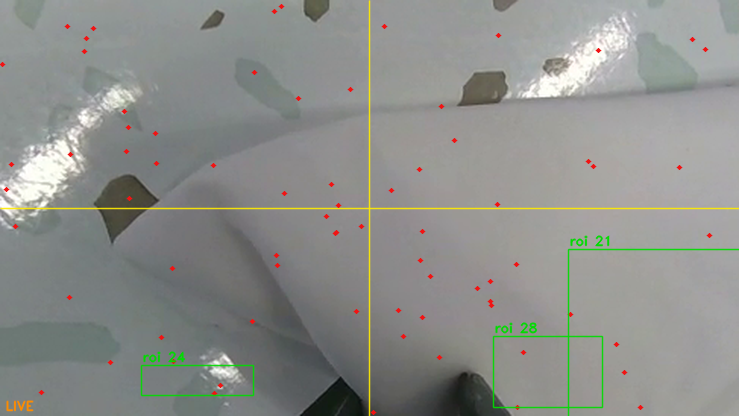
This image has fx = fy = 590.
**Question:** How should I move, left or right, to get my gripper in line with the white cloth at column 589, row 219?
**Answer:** right

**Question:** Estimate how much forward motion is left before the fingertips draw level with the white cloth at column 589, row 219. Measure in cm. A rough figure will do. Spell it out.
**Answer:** five centimetres

